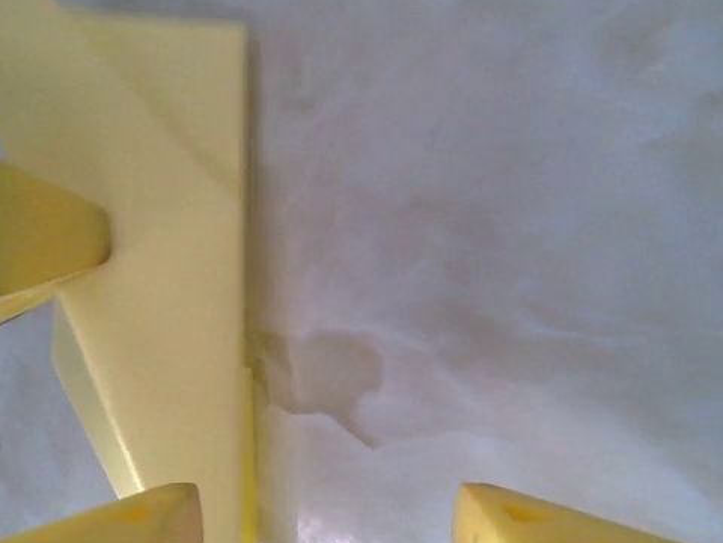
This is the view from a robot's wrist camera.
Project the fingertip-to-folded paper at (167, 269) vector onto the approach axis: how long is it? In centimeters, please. 8.2
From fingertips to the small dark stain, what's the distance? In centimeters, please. 7.1
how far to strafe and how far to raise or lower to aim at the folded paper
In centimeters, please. 4.4 to the left, 0.6 up
